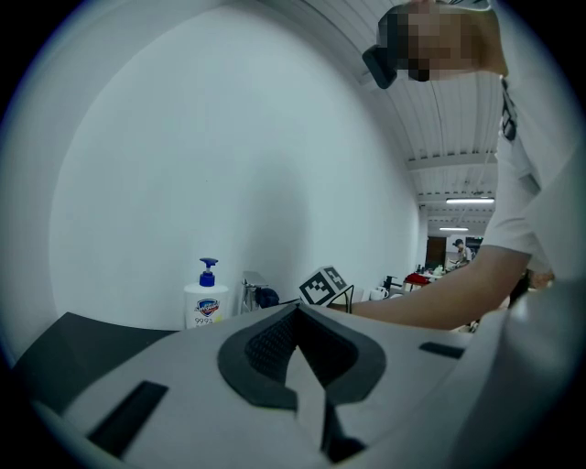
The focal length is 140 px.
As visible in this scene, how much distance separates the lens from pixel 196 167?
28.1 cm

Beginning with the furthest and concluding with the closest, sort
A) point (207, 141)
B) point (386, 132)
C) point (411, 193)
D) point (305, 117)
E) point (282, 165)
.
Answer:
point (411, 193) → point (386, 132) → point (305, 117) → point (282, 165) → point (207, 141)

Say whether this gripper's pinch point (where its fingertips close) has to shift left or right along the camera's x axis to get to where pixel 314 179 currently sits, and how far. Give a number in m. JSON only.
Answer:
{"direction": "right", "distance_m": 0.072}

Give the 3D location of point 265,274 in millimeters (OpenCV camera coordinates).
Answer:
(-86, 123, 411)

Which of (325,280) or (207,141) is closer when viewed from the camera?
(325,280)

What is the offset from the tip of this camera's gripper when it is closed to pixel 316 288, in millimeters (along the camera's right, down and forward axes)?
(33, 46, 134)

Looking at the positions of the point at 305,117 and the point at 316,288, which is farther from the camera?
the point at 305,117

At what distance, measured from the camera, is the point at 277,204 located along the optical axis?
0.425m

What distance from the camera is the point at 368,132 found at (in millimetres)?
859

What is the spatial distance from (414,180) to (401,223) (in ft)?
5.258

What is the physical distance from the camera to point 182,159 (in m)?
0.258

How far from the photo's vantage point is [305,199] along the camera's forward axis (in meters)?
0.491

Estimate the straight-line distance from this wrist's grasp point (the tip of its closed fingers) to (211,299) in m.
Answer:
0.224

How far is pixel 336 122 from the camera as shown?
60.7 cm

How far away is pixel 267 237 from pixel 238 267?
0.399ft

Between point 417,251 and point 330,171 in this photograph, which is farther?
point 417,251

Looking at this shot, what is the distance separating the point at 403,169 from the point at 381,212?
1320 millimetres

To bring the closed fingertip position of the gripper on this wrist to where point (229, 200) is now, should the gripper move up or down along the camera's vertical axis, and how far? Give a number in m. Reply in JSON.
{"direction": "up", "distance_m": 0.144}

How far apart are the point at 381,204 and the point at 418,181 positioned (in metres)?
2.274

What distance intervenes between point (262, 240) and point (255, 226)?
45 mm

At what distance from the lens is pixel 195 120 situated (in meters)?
0.257

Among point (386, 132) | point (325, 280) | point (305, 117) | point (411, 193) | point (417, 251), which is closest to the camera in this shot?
point (325, 280)

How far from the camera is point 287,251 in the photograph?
1.485ft

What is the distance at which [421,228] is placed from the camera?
2725 millimetres

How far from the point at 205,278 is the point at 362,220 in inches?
31.24

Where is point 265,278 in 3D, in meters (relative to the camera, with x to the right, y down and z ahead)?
(-0.087, 0.135, 0.411)

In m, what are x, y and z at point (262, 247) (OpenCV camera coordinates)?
(-0.094, 0.039, 0.400)
